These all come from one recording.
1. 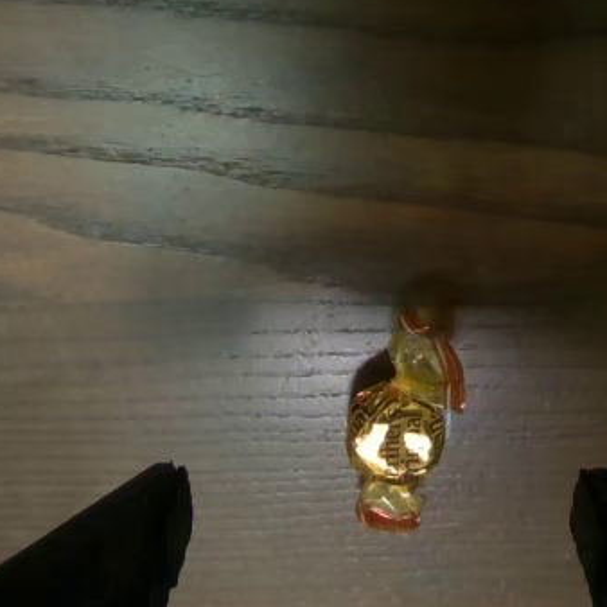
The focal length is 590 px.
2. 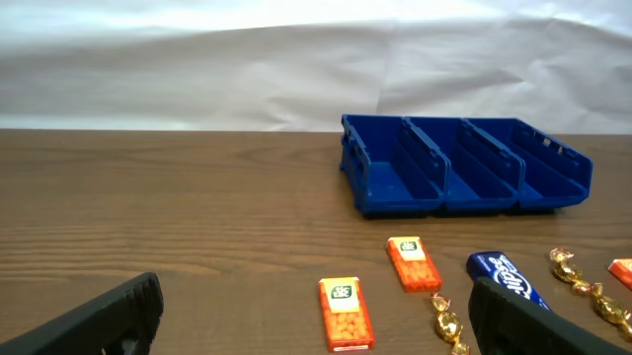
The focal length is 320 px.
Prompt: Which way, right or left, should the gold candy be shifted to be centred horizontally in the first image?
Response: left

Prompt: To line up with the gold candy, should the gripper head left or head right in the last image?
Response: right

